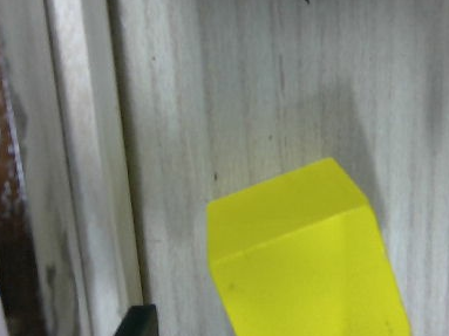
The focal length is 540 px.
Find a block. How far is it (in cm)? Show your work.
Position in the image: (305, 276)
Opposite edges: (225, 309), (384, 247)
Size in pixels = sqrt((384 - 225)^2 + (309 - 247)^2) = 171 px
Real size: about 4.8 cm
Depth = focal length * real size / size in pixels = 540 * 4.8 / 171 = 15.2 cm
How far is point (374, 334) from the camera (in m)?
0.16
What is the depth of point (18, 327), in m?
0.12
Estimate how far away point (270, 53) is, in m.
0.19
